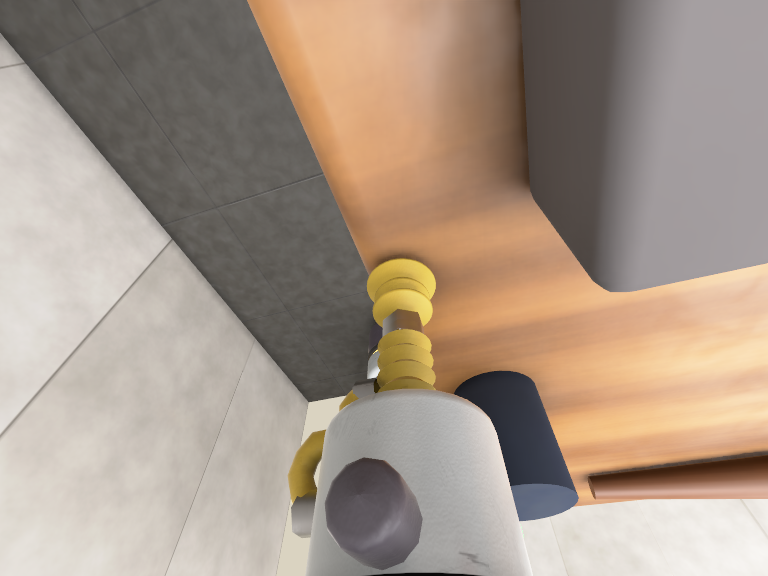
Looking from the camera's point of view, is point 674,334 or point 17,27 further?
point 17,27

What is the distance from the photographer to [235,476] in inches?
44.74

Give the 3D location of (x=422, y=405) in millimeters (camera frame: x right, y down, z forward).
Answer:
(7, 23, 67)

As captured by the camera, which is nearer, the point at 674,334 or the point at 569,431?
the point at 674,334

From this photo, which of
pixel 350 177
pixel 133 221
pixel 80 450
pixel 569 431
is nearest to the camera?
pixel 350 177

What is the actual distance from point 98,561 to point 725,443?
1.05 meters

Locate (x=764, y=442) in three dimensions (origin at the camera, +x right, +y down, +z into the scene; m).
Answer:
(0.231, 0.094, 0.210)

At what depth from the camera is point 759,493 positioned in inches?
8.18

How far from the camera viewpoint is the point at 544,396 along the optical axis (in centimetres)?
17.9

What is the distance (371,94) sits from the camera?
3.53 inches

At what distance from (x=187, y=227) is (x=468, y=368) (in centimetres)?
115.5

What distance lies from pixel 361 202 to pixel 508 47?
55 millimetres

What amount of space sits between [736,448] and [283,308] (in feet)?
4.10

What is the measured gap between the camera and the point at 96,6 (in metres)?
0.74

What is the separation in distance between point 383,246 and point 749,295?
14.3 cm

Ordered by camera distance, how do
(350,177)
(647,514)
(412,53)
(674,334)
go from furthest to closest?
1. (647,514)
2. (674,334)
3. (350,177)
4. (412,53)

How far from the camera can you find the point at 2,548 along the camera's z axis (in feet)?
1.92

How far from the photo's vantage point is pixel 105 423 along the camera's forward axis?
0.79 m

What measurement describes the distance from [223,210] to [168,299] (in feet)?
1.03

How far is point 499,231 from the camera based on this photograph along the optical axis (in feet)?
0.38

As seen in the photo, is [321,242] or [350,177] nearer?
[350,177]

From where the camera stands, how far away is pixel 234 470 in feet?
3.73

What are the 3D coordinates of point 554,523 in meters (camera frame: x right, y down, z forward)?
(1.020, 1.409, 2.074)
